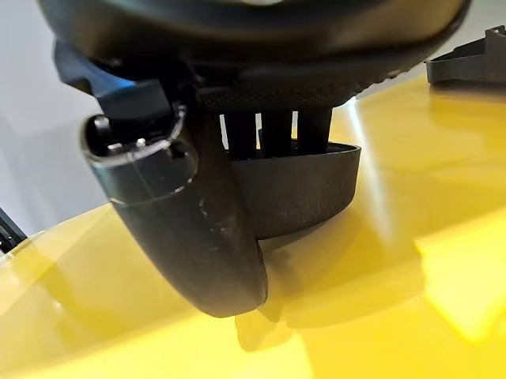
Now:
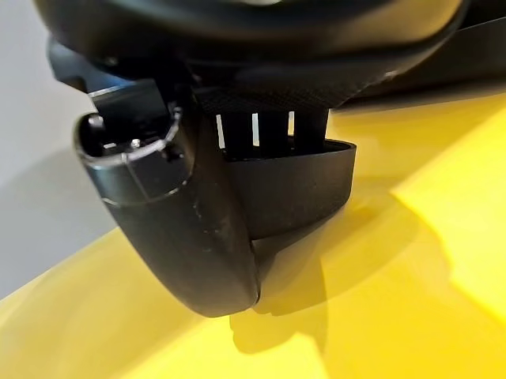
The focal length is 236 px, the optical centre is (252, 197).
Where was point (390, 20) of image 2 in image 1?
on the gripper
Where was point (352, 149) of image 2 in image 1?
on the gripper
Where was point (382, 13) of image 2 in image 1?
on the gripper
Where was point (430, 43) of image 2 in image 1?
on the gripper
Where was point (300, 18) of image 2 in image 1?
on the gripper
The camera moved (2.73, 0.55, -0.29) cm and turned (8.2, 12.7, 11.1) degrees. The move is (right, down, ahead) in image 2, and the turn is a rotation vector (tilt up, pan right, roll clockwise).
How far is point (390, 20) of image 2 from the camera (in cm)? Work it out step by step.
Same point in image 1: it moves with the camera, so can't triangulate
Estimated depth ≈ 4.5 cm
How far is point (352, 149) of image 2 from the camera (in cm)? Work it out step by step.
Same point in image 1: it moves with the camera, so can't triangulate
Estimated depth ≈ 9.6 cm
